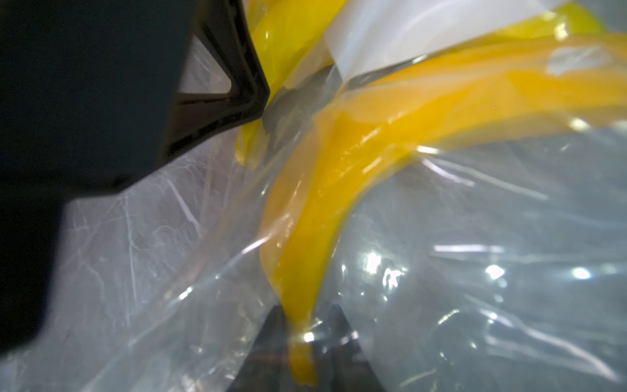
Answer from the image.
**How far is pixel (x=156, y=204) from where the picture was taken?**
11.7 centimeters, roughly.

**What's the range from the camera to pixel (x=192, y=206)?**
Maybe 11.6 centimeters.

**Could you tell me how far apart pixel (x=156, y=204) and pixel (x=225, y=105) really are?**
About 6.6 centimeters, straight-line.

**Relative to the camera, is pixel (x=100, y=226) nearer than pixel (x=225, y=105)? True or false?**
false

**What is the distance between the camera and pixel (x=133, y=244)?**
11.1 centimeters.

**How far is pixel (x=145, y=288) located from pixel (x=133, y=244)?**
2.2 centimeters

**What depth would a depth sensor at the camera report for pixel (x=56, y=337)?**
Estimated at 10.0 centimeters.

